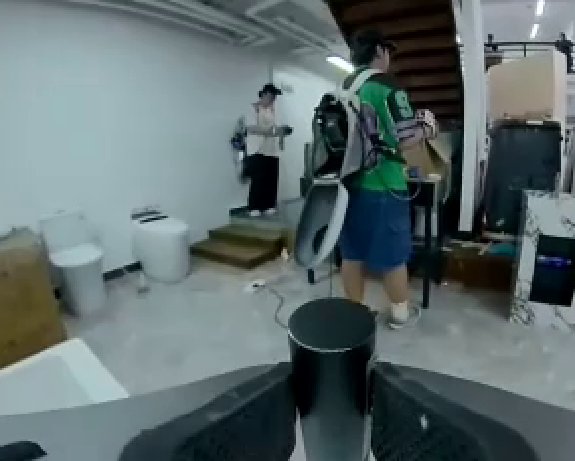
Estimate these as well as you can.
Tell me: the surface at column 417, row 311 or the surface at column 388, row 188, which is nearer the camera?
surface at column 388, row 188
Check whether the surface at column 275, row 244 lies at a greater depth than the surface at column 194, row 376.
yes
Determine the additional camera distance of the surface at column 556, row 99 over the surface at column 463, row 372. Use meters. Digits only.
0.98
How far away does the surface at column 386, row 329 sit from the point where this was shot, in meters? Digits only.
1.71
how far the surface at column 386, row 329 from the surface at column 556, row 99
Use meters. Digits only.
3.05
